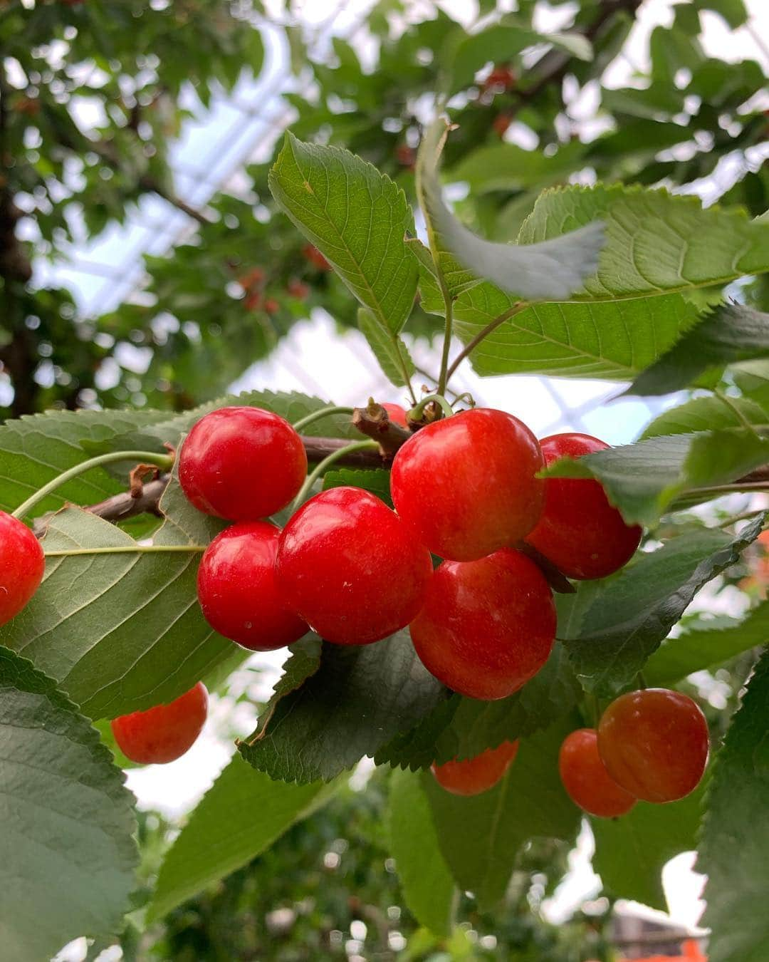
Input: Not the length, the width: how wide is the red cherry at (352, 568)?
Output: 2.1 centimetres
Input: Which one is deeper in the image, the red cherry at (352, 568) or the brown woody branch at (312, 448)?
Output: the brown woody branch
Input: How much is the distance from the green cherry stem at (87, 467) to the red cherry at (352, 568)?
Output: 6.2 centimetres
